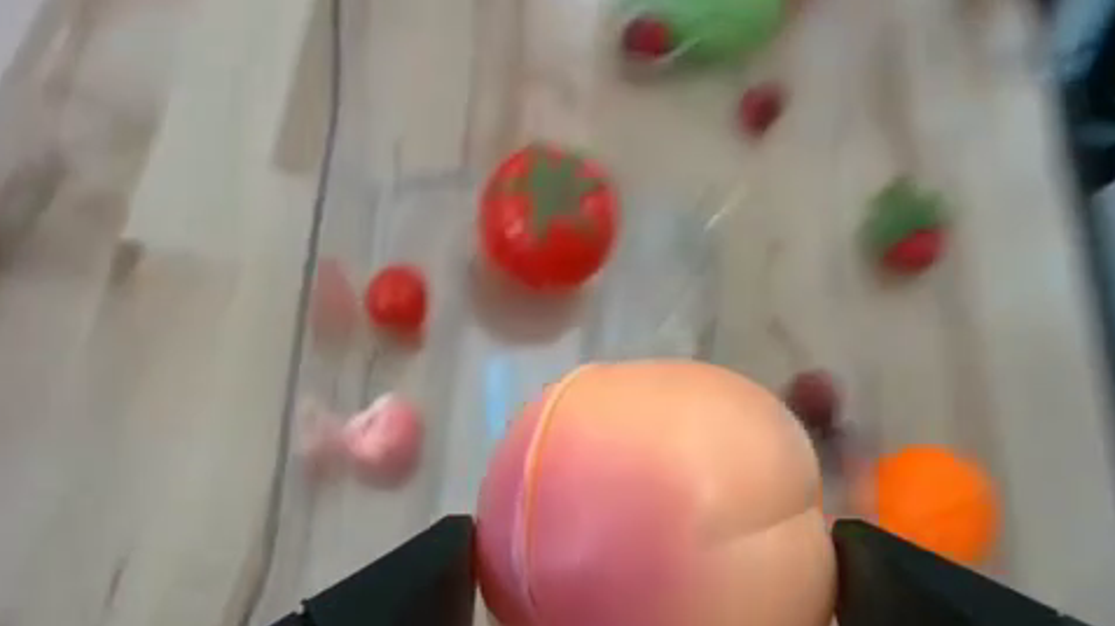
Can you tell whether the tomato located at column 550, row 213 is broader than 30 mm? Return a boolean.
True

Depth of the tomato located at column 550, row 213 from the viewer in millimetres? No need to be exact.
275

